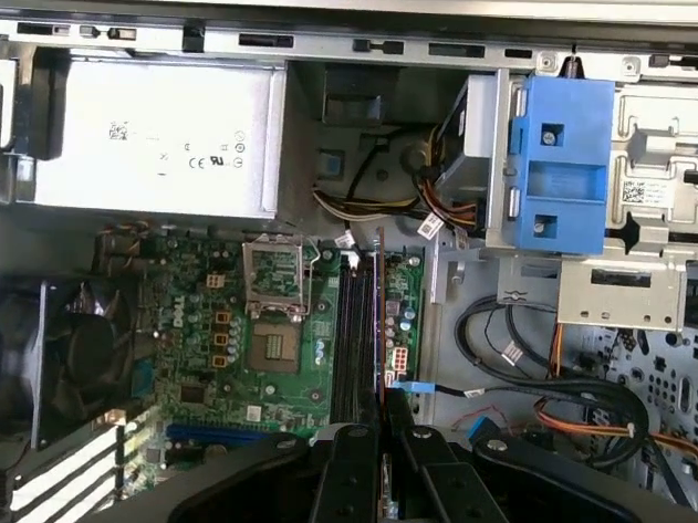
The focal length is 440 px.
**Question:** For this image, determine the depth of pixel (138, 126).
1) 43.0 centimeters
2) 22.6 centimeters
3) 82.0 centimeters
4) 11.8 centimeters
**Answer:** 2

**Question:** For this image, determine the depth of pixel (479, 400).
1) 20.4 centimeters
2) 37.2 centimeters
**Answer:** 2

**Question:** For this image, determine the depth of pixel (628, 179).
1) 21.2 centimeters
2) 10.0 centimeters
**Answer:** 1

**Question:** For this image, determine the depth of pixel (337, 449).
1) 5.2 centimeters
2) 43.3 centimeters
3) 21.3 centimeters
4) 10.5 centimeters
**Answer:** 4

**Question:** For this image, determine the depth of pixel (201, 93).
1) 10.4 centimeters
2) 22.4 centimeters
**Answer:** 2

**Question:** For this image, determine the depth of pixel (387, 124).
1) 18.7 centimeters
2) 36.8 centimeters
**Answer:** 2

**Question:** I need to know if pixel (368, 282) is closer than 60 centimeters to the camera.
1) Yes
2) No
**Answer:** 1

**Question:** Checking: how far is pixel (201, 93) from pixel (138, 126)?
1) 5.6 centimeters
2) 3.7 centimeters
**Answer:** 2

